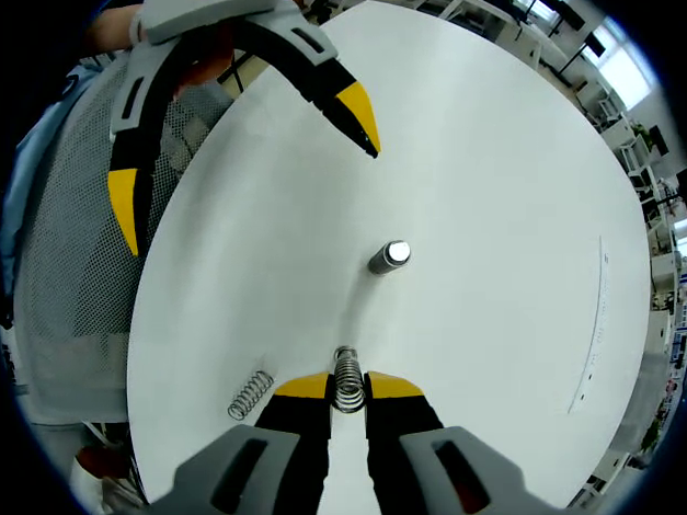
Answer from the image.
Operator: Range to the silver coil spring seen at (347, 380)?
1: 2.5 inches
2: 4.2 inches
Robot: 2
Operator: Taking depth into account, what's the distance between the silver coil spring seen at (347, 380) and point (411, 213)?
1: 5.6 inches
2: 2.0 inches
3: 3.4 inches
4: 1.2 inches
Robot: 1
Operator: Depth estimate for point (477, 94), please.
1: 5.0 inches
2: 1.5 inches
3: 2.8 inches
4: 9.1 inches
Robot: 4
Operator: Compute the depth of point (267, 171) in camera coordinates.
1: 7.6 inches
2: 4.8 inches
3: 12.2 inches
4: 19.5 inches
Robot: 1
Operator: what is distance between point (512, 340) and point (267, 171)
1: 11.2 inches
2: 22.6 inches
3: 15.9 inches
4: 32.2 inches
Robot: 1
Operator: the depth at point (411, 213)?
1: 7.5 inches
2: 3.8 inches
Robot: 1
